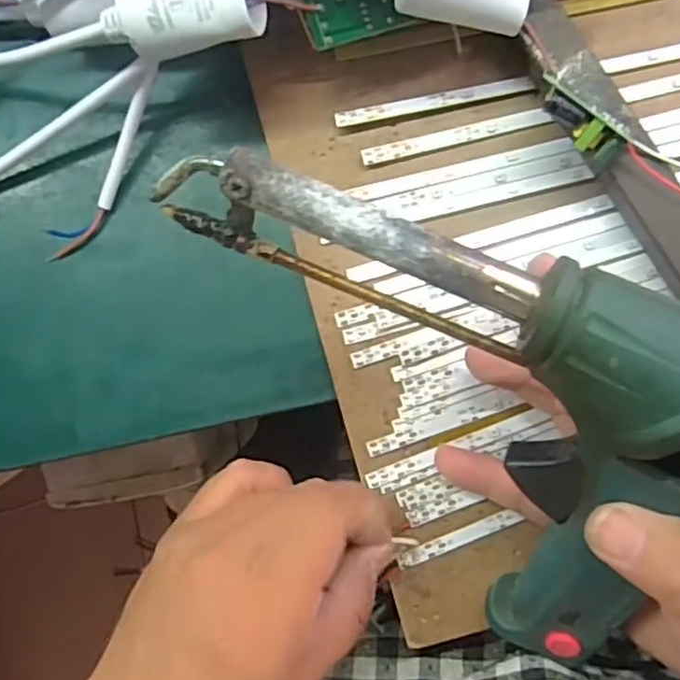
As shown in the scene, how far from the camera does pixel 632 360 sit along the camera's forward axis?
14.7 centimetres

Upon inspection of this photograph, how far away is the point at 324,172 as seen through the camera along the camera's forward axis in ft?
0.861

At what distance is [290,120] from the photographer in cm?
26.4

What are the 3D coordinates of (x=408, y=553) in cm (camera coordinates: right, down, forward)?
(2.7, 8.3, 25.8)

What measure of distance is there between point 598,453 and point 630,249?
0.361ft

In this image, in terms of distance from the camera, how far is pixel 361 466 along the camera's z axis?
25.9 cm

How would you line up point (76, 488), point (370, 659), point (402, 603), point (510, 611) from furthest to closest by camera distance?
point (76, 488) > point (370, 659) > point (402, 603) > point (510, 611)

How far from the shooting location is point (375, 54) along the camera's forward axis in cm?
26.2

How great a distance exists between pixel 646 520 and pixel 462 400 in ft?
0.302

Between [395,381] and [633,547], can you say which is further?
[395,381]

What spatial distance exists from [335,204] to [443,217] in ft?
0.343

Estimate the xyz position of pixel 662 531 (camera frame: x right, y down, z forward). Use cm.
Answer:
(8.6, 5.1, 16.9)

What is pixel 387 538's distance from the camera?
0.786ft

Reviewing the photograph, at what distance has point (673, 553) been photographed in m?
0.165

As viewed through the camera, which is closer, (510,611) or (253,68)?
(510,611)

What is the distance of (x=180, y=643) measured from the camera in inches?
8.46

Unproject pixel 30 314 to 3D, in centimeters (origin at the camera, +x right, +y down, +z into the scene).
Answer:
(-12.3, -1.1, 27.8)

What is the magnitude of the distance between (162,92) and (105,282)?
80 mm

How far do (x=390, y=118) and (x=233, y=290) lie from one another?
9.2 centimetres

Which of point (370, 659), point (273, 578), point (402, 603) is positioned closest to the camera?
point (273, 578)

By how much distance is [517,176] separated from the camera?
25.4cm

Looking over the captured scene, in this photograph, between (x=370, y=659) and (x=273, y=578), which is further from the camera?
(x=370, y=659)

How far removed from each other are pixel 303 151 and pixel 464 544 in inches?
6.55
